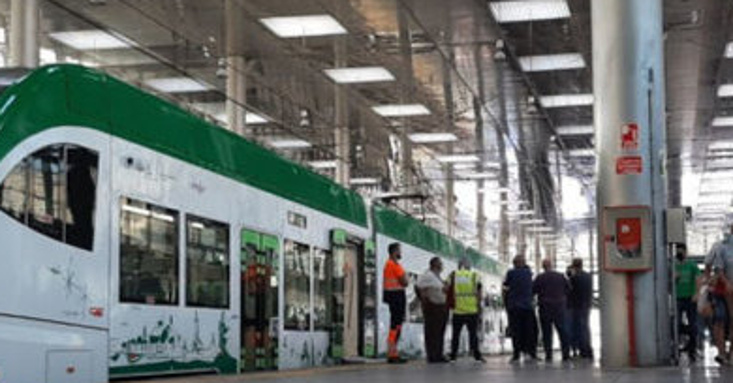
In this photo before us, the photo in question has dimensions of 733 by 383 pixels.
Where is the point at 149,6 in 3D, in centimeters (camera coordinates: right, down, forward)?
(-384, -327, 1858)

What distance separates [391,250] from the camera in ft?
45.5

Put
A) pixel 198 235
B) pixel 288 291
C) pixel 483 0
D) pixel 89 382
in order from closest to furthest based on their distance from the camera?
pixel 89 382 → pixel 198 235 → pixel 288 291 → pixel 483 0

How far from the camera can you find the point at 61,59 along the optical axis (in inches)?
876

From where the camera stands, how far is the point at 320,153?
101 ft

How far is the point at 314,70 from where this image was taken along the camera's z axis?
22224 millimetres

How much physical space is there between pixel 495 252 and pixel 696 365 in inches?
1623

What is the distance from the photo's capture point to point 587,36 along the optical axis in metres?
19.7

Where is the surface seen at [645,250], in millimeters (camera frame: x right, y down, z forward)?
(2775, 586, 9899)

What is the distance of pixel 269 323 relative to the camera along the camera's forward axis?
12544 millimetres

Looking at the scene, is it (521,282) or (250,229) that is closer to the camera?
(250,229)

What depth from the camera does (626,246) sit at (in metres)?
9.97

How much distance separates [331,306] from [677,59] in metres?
10.3

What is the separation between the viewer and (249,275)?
11891mm

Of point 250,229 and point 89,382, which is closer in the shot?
point 89,382

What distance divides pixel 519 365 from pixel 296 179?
407cm

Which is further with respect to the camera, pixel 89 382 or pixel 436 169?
pixel 436 169

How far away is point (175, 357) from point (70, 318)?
1909mm

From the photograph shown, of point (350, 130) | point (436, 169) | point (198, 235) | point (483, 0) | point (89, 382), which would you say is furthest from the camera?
point (436, 169)

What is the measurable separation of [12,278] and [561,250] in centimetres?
5002

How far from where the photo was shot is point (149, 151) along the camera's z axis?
993 centimetres

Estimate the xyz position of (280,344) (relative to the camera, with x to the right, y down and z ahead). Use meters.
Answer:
(-1.09, 1.96, 12.88)

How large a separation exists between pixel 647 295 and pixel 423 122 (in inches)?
668
